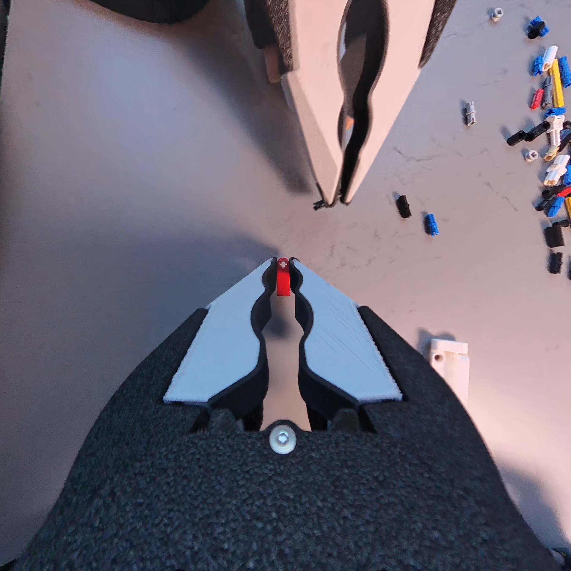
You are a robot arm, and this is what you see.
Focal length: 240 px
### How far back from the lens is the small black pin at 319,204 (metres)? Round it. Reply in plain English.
About 0.15 m.

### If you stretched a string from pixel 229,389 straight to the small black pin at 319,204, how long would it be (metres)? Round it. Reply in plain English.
Roughly 0.12 m.

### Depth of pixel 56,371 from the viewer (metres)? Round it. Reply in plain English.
Close to 0.14 m.

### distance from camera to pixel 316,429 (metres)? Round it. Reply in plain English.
That's 0.16 m.

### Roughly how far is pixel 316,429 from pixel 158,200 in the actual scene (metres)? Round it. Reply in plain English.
That's roughly 0.18 m.

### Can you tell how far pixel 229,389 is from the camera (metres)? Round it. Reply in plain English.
0.07 m or so.

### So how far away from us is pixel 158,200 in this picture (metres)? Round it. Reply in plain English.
Maybe 0.16 m.

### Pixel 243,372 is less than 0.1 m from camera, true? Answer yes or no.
yes

